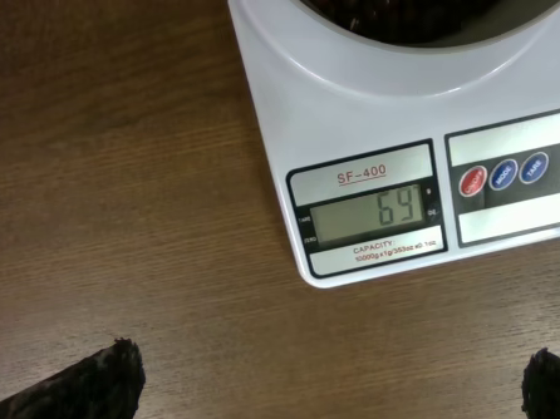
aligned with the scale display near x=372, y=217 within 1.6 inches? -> Yes.
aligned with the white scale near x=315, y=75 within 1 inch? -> No.
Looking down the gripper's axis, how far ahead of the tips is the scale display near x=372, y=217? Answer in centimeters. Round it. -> 11 centimeters.
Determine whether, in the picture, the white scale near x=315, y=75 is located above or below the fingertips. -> Above.
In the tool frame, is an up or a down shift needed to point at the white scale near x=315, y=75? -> Up.
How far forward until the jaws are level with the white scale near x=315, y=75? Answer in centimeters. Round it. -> 11 centimeters.
